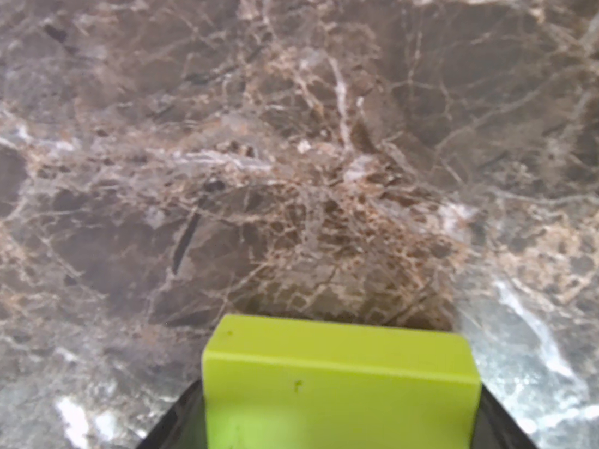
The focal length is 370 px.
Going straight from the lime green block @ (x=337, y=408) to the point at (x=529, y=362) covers 52 millimeters.
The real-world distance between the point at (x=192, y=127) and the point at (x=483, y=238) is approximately 73 millimeters.
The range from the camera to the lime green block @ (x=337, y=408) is 84 millimeters.
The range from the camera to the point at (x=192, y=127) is 87 millimeters.
